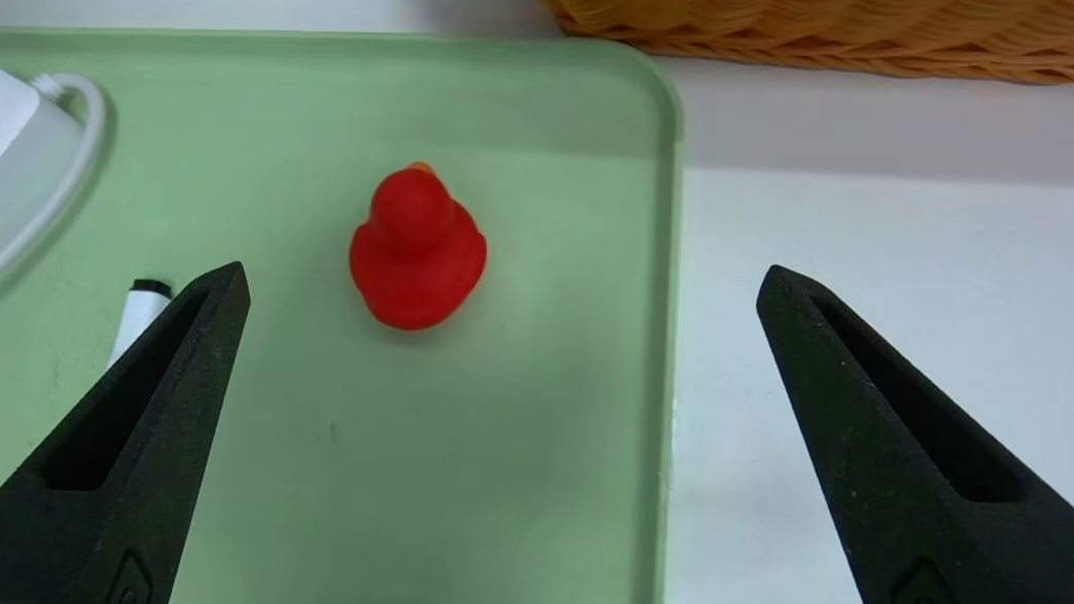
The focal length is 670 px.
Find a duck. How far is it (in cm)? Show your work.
Pixel: (416, 250)
Endpoints: (361, 295), (463, 207)
Size in the image = sqrt((463 - 361)^2 + (295 - 207)^2) = 135 px
True size: about 4.4 cm
Distance = focal length * true size / size in the image = 670 * 4.4 / 135 = 21.8 cm
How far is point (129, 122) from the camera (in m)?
0.280
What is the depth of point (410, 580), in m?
0.214
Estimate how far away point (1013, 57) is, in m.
0.213
